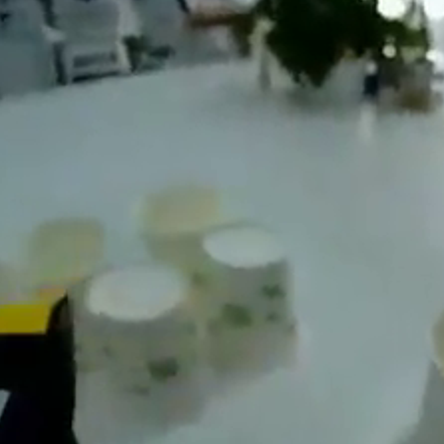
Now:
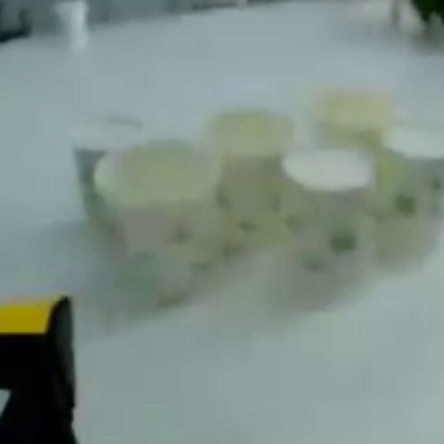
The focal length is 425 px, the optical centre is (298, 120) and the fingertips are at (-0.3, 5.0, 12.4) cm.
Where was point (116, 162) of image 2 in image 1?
out of view
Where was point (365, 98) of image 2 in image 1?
[198, 192]
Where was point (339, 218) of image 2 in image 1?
[153, 345]
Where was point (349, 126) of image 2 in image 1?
[174, 232]
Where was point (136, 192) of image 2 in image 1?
out of view
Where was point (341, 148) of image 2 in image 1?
[155, 264]
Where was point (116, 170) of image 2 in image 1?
out of view
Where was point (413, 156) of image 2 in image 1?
[239, 264]
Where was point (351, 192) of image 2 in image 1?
[160, 318]
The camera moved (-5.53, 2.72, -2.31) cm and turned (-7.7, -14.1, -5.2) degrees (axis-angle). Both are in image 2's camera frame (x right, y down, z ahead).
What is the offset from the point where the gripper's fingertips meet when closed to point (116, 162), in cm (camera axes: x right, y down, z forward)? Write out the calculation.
Same point in image 1: out of view, so can't triangulate
Depth ≈ 23.4 cm
Right of the camera ≈ -10.8 cm
Down from the camera ≈ 2.5 cm
From the fingertips = (right, down, depth) − fingertips = (-10.8, 2.5, 23.4) − (-0.3, 5.0, 12.4) = (-10.5, -2.5, 11.0) cm
If I closed now, would that point be between the fingertips? no
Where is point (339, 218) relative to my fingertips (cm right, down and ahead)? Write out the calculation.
Same point in image 1: (153, 345)
Lens distortion: too large to triangulate
Depth ≈ 22.2 cm
Right of the camera = (x − centre x) × depth / focal length = (339 − 298) × 22.2 / 425 = 2.1 cm
Down from the camera = (y − centre y) × depth / focal length = (218 − 120) × 22.2 / 425 = 5.1 cm
From the fingertips = (right, down, depth) − fingertips = (2.1, 5.1, 22.2) − (-0.3, 5.0, 12.4) = (2.4, 0.1, 9.8) cm
If I closed now, would that point be between the fingertips? no
